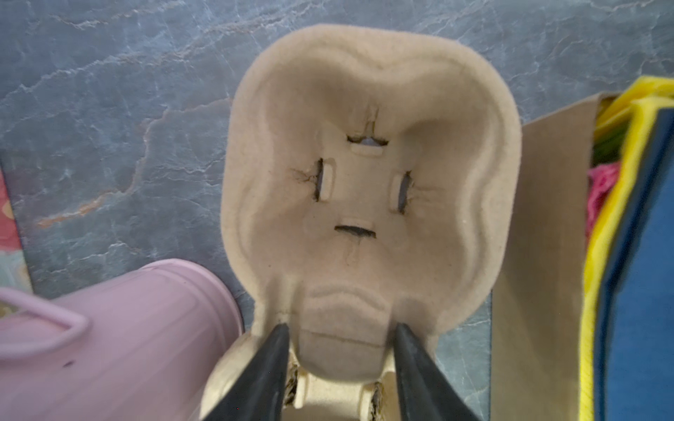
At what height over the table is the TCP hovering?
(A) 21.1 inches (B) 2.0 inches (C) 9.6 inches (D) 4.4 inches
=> B
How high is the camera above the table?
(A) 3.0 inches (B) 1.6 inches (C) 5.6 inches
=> C
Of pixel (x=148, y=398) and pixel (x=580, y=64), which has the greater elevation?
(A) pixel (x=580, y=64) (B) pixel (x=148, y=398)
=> B
